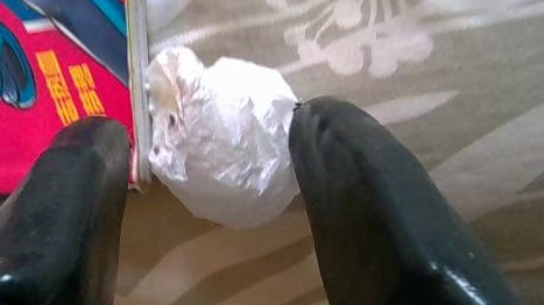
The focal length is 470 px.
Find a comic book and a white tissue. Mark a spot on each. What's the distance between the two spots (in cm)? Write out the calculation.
Comic book: pixel (12, 52), depth: about 13.0 cm
White tissue: pixel (221, 116), depth: about 11.0 cm
Difference across the image: about 6.1 cm
Depth difference = 13.0 - 11.0 = 2.0 cm
Straight-line distance = sqrt(difference across the image^2 + depth difference^2) = sqrt(6.1^2 + 2.0^2) = 6.4 cm
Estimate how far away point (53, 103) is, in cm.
12.7
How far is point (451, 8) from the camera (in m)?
0.116
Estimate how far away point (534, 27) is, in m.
0.112
